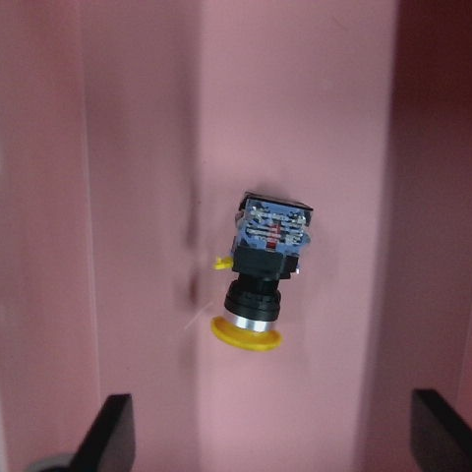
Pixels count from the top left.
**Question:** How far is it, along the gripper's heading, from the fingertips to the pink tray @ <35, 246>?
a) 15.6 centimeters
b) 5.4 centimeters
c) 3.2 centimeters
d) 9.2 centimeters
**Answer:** c)

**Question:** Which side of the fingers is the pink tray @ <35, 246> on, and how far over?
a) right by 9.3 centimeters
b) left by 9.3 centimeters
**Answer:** b)

